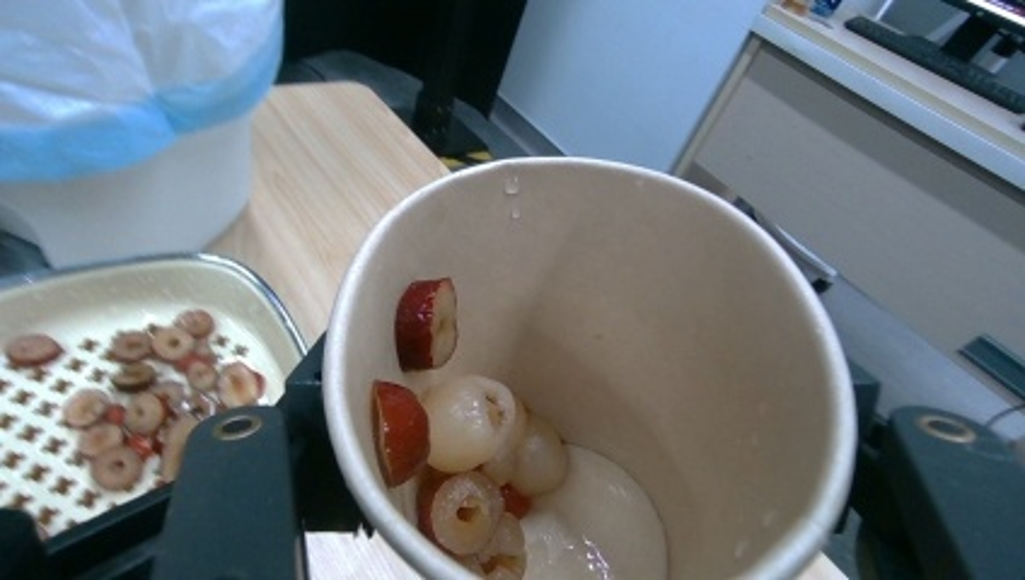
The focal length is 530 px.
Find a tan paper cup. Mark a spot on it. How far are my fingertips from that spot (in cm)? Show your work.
Where the fingertips would meet: at (552, 320), depth: about 11.2 cm
Tan paper cup: at (641, 315), depth: about 12.4 cm
Forward = object depth - fingertip depth = 12.4 - 11.2 = 1.2 cm
Right of the fingertips: about 2.2 cm
Down from the fingertips: about -0.1 cm
Straight-line distance = sqrt(forward^2 + right^2 + down^2) = sqrt(1.2^2 + 2.2^2 + (-0.1)^2) = 2.5 cm
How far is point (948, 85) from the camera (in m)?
1.168
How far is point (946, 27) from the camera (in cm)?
153.5
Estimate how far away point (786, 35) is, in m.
1.196
